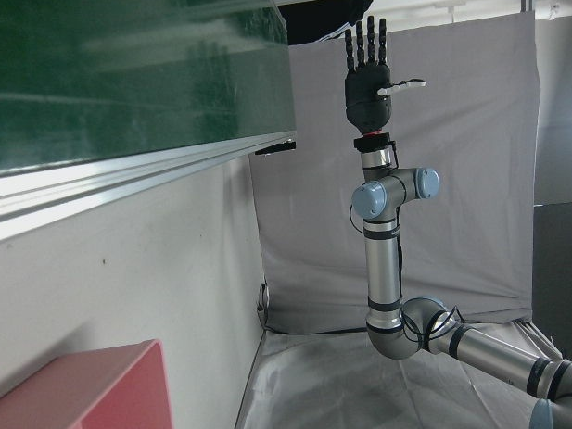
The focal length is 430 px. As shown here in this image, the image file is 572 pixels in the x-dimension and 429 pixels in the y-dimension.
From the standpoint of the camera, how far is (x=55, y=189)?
0.493 ft

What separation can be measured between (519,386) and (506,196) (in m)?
0.666

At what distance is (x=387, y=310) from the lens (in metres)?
1.010

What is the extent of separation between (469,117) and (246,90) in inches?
41.46

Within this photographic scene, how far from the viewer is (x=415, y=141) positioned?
138.1 cm

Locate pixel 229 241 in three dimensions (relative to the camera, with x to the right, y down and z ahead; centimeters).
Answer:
(-14.8, 7.0, 112.1)

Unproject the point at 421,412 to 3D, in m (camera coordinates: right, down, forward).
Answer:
(0.340, 0.498, 1.070)

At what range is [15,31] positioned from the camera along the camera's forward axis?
0.444 ft

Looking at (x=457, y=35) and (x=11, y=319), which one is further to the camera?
(x=457, y=35)

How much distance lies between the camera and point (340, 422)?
1059 millimetres

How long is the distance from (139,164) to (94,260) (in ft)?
1.156

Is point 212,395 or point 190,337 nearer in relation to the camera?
point 190,337

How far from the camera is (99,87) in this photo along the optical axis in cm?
18.3

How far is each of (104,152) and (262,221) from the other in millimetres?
1320

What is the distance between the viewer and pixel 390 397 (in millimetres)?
1134

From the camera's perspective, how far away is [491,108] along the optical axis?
1331 mm

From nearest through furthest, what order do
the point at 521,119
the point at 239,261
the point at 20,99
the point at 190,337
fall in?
the point at 20,99 → the point at 190,337 → the point at 239,261 → the point at 521,119

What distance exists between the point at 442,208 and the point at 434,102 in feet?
1.130

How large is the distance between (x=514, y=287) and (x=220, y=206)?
1.050m

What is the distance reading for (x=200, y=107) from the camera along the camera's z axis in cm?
32.2

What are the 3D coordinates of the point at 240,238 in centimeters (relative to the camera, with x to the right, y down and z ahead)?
(-13.3, 7.0, 125.0)

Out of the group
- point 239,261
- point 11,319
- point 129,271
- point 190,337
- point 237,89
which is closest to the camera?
point 11,319

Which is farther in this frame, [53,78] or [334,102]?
[334,102]
